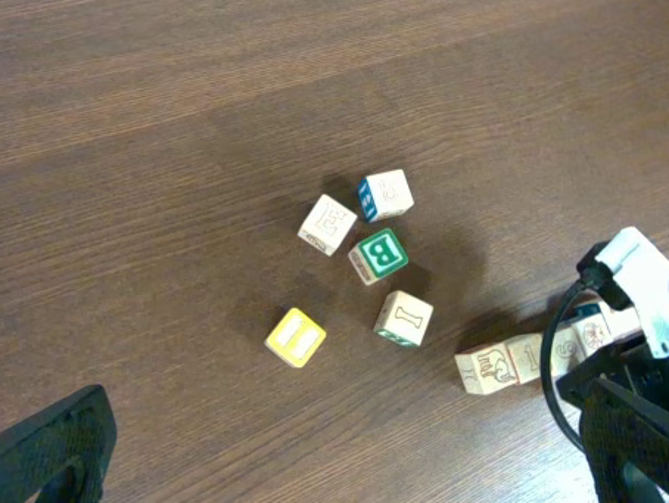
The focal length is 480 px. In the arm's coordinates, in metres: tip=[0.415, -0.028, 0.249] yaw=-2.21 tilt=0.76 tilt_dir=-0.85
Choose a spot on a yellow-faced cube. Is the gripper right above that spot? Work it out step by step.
Yellow-faced cube: at (295, 340)
Spot straight below the gripper: (274, 388)
Error right in the picture: about 0.010 m
Error up in the picture: about 0.032 m
Picture right, in the arm's axes = (cos(yaw), sin(yaw)) = (cos(-2.21), sin(-2.21)) = (-0.597, -0.803)
Picture up, in the arm's axes = (-sin(yaw), cos(yaw)) = (0.803, -0.597)
Move = error right * picture right + error up * picture up = 0.010 * (-0.597, -0.803) + 0.032 * (0.803, -0.597) = (0.020, -0.027) m
Target = tip + move = (0.415, -0.028) + (0.020, -0.027) = (0.435, -0.055) m
Length of the move = sqrt(0.020^2 + (-0.027)^2) = 0.034 m
Lined up (within 0.02 m)? 0.034 >= 0.02, so no
